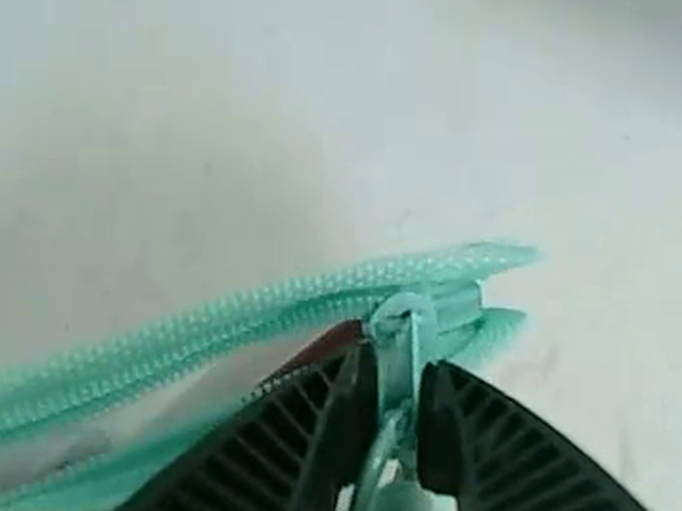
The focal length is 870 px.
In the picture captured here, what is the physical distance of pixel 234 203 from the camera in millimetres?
362

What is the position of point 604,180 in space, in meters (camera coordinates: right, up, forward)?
(0.113, 0.032, 0.367)

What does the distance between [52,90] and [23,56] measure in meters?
0.021

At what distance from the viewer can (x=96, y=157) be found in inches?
14.51

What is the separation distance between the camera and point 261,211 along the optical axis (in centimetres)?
36.1

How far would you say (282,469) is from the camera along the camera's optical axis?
10.8cm

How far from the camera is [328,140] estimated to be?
14.66 inches

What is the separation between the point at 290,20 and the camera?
39.1 centimetres

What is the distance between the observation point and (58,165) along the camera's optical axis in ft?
1.203

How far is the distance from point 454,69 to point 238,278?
134mm

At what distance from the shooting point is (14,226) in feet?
1.172

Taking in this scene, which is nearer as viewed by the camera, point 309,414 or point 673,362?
point 309,414

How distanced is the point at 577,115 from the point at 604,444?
14.3cm

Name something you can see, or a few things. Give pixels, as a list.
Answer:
- slider (416, 311)

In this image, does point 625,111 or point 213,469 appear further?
point 625,111

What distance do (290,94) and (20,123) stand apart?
112mm

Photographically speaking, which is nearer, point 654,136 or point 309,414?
point 309,414

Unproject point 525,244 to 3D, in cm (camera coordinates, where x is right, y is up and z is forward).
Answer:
(7.6, 0.5, 35.5)
